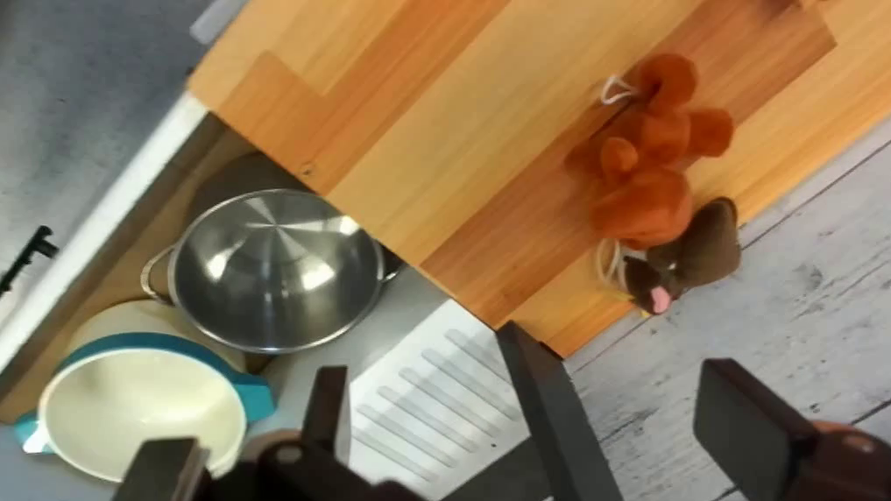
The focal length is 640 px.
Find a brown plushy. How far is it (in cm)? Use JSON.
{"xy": [660, 134], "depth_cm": 26.9}
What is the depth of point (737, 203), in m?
0.32
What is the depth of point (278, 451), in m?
0.11
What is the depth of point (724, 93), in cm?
28.6
